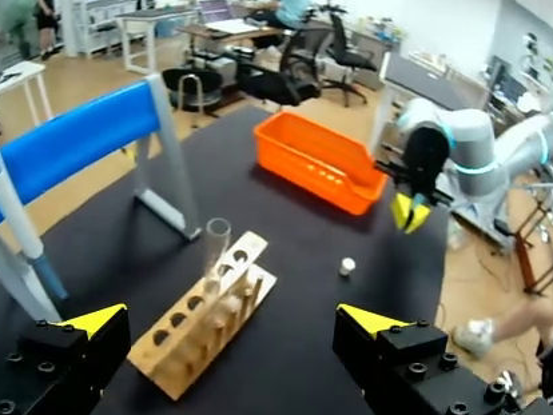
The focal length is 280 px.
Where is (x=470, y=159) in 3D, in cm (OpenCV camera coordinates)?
(37.7, -8.8, 44.6)

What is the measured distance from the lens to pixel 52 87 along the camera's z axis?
2395mm

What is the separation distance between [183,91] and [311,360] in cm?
133.3

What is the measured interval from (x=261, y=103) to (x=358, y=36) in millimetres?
1889

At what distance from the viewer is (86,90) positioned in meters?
2.384

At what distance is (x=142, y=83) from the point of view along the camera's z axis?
11.91 inches

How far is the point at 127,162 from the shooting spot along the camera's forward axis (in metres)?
1.703

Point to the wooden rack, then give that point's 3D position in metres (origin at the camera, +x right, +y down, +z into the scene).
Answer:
(191, 339), at (-0.095, 0.156, 0.297)

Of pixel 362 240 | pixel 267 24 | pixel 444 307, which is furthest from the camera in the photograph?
pixel 267 24

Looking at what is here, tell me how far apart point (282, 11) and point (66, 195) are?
2.258m

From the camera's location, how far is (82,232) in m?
0.431

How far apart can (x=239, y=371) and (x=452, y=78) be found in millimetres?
4887

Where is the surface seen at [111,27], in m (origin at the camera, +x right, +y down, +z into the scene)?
(-2.285, -2.683, 3.006)

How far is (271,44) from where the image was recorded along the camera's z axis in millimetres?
2375

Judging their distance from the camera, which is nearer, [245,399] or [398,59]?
[245,399]

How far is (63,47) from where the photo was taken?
3.394m

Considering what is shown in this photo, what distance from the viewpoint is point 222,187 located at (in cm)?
58.2

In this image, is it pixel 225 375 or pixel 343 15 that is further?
pixel 343 15
